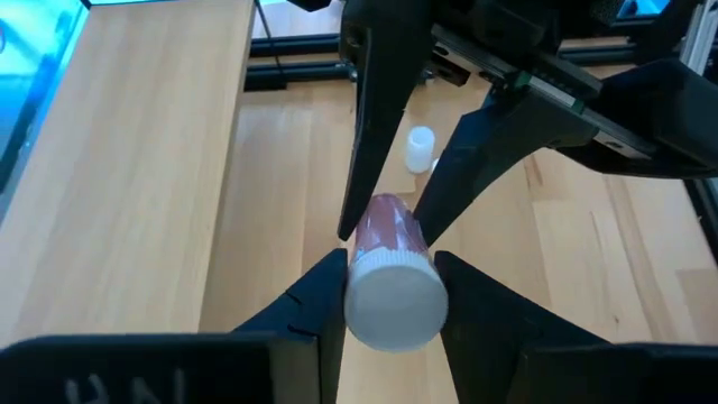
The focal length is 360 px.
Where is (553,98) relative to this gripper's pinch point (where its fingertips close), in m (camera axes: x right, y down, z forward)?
(0.059, -0.058, 0.021)

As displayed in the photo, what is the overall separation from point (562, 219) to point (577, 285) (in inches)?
3.13

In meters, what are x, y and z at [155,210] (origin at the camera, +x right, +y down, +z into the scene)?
(-0.180, 0.004, 0.315)

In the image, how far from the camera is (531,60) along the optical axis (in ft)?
0.432

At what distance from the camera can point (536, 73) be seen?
13.4cm

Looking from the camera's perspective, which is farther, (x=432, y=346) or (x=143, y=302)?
(x=432, y=346)

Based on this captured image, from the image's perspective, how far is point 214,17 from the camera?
0.407 m

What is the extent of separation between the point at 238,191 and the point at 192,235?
184mm

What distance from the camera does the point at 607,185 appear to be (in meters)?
0.448

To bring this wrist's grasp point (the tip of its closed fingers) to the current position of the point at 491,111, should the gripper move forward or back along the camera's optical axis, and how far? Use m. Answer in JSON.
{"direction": "forward", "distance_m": 0.032}

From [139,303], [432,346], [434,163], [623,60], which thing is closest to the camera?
[139,303]

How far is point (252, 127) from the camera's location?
51.9 centimetres

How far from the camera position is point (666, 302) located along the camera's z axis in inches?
15.38

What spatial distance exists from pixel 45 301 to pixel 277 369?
352 mm

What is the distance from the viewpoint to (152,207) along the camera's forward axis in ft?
1.036

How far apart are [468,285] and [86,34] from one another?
1.703 feet

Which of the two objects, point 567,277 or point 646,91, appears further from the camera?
point 567,277

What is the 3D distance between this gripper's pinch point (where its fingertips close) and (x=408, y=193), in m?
0.358

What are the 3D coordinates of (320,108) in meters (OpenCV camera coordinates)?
(-0.060, -0.140, 0.525)

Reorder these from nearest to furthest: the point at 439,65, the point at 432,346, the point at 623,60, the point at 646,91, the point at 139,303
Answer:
the point at 646,91, the point at 439,65, the point at 139,303, the point at 432,346, the point at 623,60

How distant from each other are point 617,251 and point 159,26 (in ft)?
1.918

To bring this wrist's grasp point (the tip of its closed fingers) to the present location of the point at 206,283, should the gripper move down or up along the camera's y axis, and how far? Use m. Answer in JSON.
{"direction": "down", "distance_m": 0.043}

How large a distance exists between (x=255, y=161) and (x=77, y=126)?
19.6cm

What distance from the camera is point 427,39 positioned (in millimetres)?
122

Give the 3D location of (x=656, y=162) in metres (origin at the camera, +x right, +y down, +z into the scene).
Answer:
(0.116, -0.017, 0.141)

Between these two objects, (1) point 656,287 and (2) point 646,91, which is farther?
(1) point 656,287

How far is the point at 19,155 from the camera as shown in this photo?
1597 millimetres
